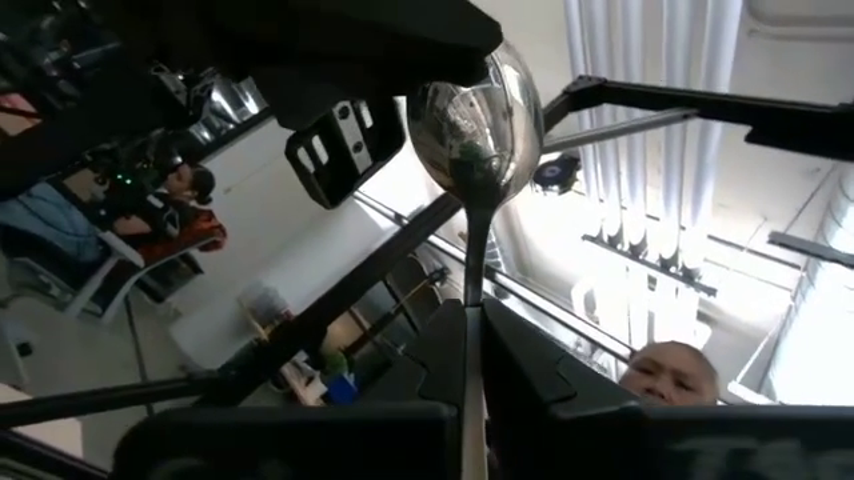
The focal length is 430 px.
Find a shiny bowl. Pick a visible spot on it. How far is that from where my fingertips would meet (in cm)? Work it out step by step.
Where the fingertips would meet: at (471, 320), depth ≈ 11.0 cm
Shiny bowl: at (475, 124), depth ≈ 10.6 cm
Ahead = object depth − fingertip depth = 10.6 − 11.0 = -0.4 cm
Right of the fingertips ≈ 0.1 cm
Down from the fingertips ≈ -4.8 cm
Straight-line distance = √(ahead² + right² + down²) = √((-0.4)² + 0.1² + (-4.8)²) = 4.8 cm
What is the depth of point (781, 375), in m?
2.17
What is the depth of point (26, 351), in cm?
207.4
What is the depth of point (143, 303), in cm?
416.9
